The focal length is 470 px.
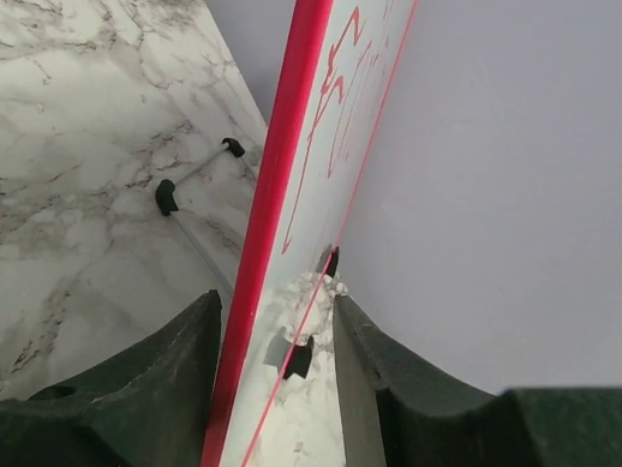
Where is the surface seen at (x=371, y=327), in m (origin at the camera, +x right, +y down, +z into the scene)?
(0.015, 0.023, 0.115)

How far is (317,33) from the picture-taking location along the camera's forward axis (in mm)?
80

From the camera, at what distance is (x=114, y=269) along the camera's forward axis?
25.0cm

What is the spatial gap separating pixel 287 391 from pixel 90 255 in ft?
0.597

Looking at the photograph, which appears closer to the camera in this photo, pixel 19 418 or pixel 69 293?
pixel 19 418

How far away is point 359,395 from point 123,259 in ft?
0.709

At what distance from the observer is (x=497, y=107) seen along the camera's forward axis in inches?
20.21

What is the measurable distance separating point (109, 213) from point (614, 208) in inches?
19.29

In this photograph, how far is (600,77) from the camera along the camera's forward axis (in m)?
0.480

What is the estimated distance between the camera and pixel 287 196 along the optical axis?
9.8 centimetres

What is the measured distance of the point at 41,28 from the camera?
0.922 feet

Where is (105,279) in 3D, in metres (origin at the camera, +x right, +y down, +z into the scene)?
(-0.108, 0.024, 0.241)

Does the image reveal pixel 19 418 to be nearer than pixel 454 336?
Yes

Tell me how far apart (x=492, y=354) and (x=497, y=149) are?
0.241 metres

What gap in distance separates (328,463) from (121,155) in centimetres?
27.2

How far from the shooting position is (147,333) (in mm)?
252

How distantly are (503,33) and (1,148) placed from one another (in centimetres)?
47.7

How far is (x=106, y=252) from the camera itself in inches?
9.84

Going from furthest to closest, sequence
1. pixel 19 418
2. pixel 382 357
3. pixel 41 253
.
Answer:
1. pixel 41 253
2. pixel 382 357
3. pixel 19 418

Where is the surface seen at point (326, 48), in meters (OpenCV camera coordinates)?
(0.003, -0.034, 0.087)

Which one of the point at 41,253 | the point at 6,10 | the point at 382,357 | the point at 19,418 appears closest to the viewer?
the point at 19,418

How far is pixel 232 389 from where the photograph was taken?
0.114 metres

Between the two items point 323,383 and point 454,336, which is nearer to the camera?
point 323,383
